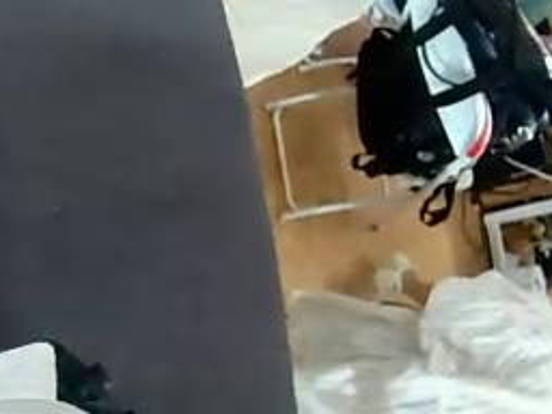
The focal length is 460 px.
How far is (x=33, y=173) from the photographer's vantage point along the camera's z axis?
35.3 centimetres

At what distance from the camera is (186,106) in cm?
45.3

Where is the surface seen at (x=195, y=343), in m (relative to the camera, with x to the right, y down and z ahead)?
(-0.072, 0.122, 0.391)

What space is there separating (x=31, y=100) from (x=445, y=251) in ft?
5.829

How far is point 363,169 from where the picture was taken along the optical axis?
3.722ft

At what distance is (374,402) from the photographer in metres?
0.623

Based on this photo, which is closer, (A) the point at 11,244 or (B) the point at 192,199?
(A) the point at 11,244

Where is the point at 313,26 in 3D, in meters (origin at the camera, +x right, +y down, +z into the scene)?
(0.104, -0.430, 1.028)

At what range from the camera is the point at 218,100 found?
1.566 feet

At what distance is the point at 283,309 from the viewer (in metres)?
0.453

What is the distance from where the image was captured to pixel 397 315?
792mm

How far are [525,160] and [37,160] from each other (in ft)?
6.166

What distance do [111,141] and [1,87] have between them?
0.118 metres

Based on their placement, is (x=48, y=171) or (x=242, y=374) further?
(x=242, y=374)

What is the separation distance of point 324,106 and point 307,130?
0.148 metres

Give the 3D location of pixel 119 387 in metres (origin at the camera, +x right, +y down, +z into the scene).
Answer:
(-0.129, 0.149, 0.343)

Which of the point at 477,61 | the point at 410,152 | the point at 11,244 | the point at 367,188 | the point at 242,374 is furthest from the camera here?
the point at 367,188

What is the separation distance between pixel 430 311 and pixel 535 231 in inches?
62.06

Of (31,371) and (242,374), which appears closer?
(31,371)

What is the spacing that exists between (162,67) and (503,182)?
6.343ft

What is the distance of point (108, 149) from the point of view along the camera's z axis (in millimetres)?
396

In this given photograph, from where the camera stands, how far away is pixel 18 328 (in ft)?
1.021

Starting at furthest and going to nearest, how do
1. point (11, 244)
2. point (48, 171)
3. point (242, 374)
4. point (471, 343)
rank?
point (471, 343), point (242, 374), point (48, 171), point (11, 244)
